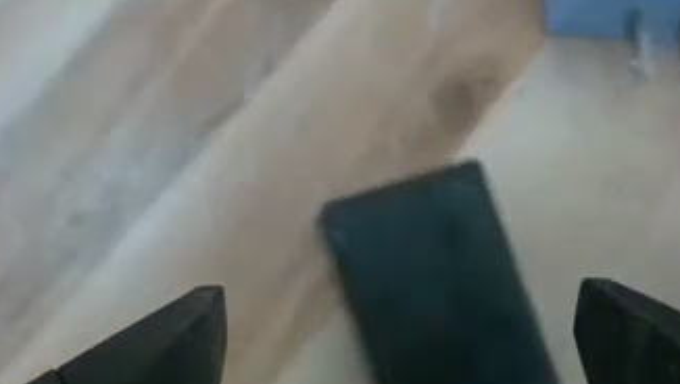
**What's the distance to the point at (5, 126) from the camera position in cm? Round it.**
~14 centimeters

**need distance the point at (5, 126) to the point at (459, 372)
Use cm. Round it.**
~11 centimeters

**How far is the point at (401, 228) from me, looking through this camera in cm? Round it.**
~13 centimeters

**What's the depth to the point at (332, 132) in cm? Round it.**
~15 centimeters

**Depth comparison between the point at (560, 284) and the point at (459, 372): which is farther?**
the point at (560, 284)

